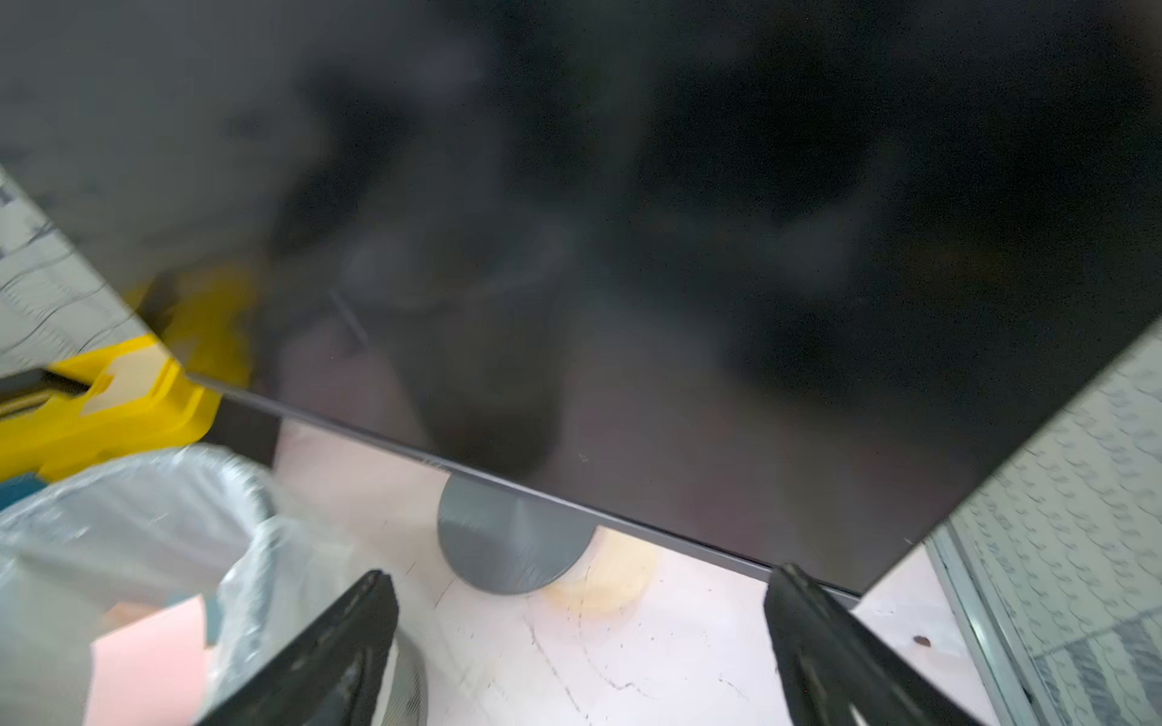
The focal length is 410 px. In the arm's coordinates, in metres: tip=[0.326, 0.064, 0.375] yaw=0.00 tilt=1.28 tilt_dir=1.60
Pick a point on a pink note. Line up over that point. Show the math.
Pink note: at (147, 686)
Spot straight below the gripper: below the image
Offset right in the image ≈ -0.265 m
Offset up in the image ≈ 0.013 m
Image right, in the arm's axes = (cos(yaw), sin(yaw)) = (cos(0.00), sin(0.00)) = (1.000, 0.000)
Image up, in the arm's axes = (-sin(yaw), cos(yaw)) = (0.000, 1.000)
Move = offset right × image right + offset up × image up = -0.265 × (1.000, 0.000) + 0.013 × (0.000, 1.000) = (-0.265, 0.013) m
Goal = tip + move = (0.326, 0.064) + (-0.265, 0.013) = (0.061, 0.077) m
Length of the move = √((-0.265)² + 0.013²) = 0.265 m
Already lined up (within 0.02 m)? 0.265 ≥ 0.02, so no
